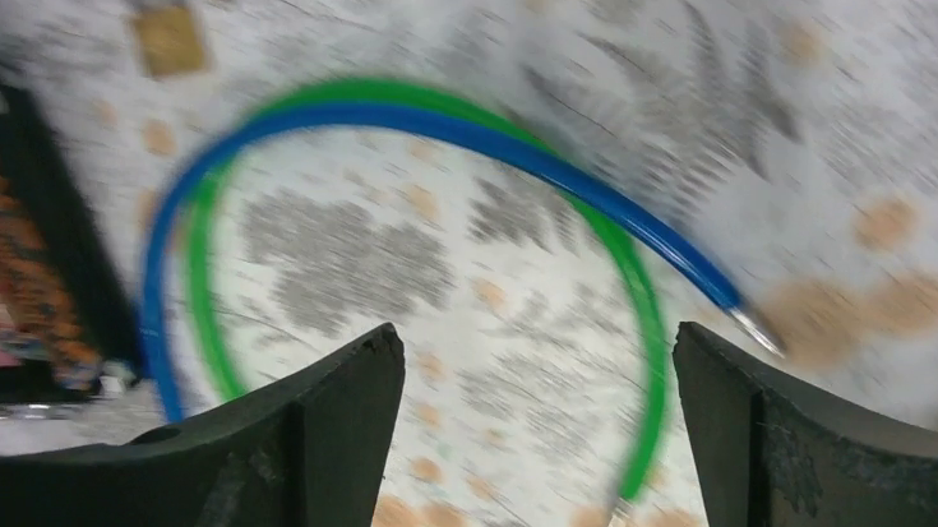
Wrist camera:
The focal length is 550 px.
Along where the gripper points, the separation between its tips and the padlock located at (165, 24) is 8 inches.
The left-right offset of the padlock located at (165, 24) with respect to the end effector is 8 inches left.
